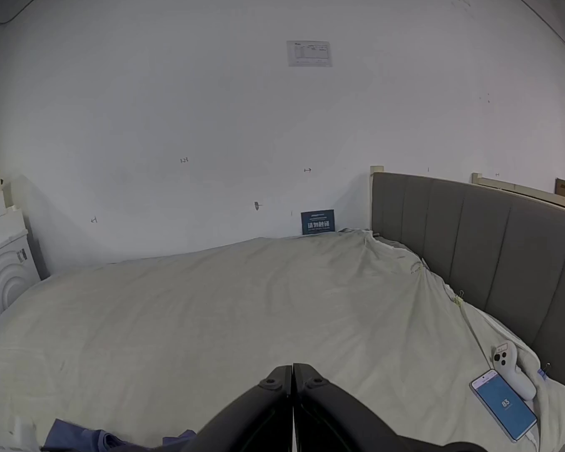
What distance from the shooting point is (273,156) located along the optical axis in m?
1.16

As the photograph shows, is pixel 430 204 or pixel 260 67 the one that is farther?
pixel 260 67

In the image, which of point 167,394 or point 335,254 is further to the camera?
point 335,254

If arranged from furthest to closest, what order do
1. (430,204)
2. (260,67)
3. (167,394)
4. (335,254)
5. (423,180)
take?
(260,67)
(335,254)
(423,180)
(430,204)
(167,394)

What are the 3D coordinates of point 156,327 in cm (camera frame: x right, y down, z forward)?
(-34.2, 25.6, 53.7)

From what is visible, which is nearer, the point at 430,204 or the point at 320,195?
the point at 430,204

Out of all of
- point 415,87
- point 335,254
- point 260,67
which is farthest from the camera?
point 415,87

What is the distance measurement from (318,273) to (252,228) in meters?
0.57

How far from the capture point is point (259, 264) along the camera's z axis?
88.0 centimetres

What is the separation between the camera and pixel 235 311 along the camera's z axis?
1.926 feet

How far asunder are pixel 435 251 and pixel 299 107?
90.8 centimetres

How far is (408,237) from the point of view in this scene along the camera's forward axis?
0.79 metres

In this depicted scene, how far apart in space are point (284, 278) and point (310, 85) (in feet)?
3.15

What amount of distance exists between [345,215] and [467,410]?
109.7cm

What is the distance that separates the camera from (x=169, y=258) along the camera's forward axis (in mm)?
1084

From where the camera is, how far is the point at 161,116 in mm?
1050

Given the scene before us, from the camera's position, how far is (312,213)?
1241 millimetres

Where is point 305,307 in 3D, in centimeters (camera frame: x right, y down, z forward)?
(5.8, 20.7, 57.5)

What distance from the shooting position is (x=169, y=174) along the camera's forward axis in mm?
1125

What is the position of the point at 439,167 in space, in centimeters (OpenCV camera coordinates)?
(94.6, -39.3, 123.3)

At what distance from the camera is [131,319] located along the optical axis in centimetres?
57.2

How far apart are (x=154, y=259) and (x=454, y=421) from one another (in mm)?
1285

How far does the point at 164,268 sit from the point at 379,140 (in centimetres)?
124.3
